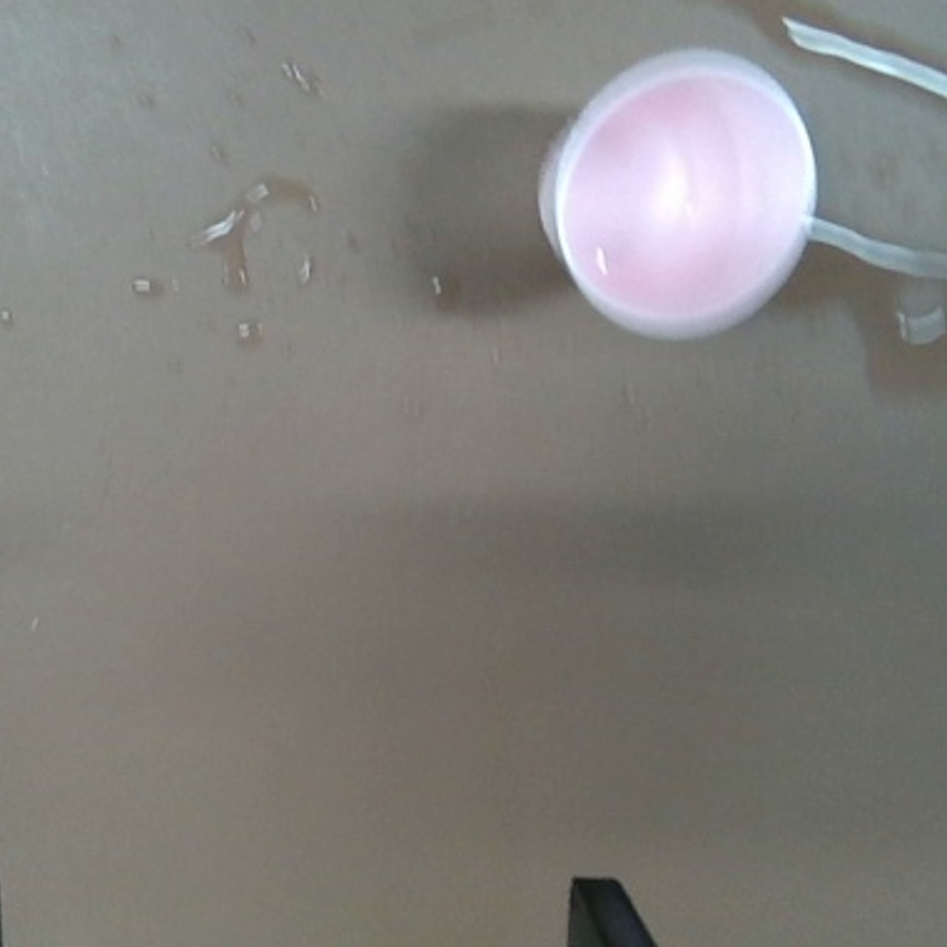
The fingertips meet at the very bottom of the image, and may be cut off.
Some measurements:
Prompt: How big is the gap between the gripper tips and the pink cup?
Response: About 27.9 cm straight-line.

